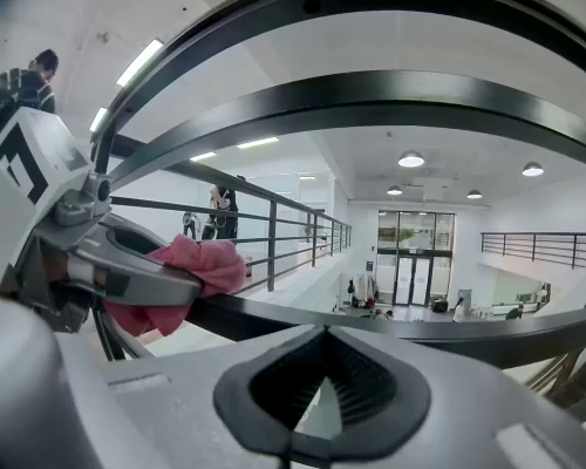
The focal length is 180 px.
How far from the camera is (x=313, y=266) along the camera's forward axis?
264.4cm

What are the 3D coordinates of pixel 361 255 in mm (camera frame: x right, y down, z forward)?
(2788, 842, 6846)

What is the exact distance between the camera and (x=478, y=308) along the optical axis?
15.164ft

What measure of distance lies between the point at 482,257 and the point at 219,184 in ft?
28.076

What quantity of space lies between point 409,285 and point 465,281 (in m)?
2.497

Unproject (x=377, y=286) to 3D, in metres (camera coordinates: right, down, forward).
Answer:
(3.549, 2.233, 6.750)

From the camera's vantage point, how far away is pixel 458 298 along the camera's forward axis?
5.146 metres

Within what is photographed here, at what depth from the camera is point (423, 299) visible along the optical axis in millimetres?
6021

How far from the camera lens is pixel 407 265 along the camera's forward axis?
20.805 ft

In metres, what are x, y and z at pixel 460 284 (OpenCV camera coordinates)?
(6.789, 2.073, 5.185)

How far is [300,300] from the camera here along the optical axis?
152.8cm

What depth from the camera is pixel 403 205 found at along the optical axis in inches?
243.69

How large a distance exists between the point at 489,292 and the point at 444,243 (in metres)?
3.088

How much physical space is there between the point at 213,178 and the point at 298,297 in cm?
108.9

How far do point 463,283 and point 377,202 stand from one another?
5087 millimetres

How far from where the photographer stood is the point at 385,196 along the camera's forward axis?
642.2 centimetres

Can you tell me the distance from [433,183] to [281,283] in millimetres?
5582

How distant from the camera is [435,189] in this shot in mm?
4413
